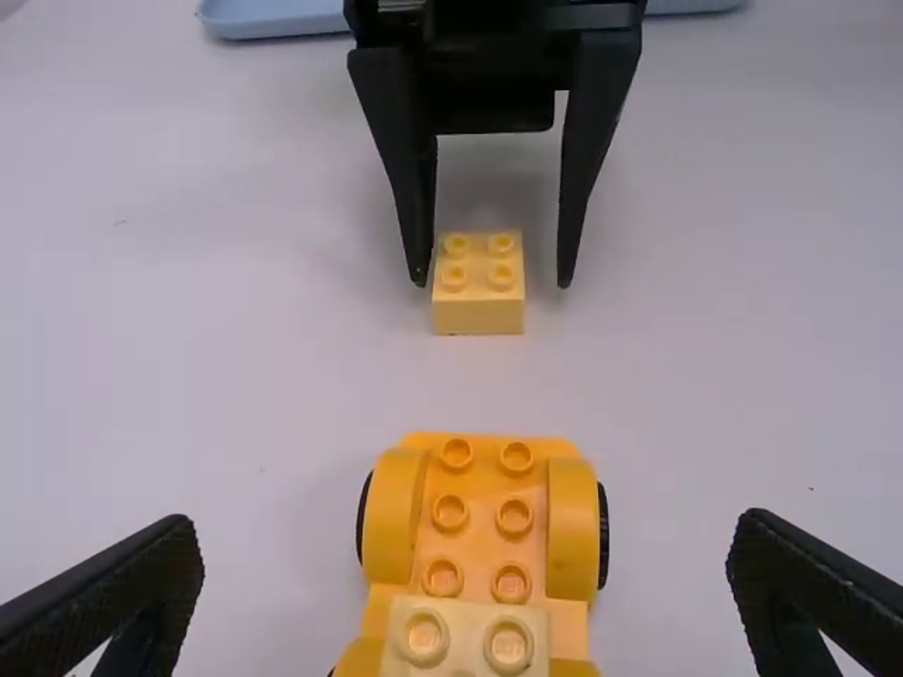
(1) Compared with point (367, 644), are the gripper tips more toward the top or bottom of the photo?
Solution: Top.
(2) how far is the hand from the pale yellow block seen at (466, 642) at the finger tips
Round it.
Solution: 3 cm.
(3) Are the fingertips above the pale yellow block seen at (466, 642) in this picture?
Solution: Yes.
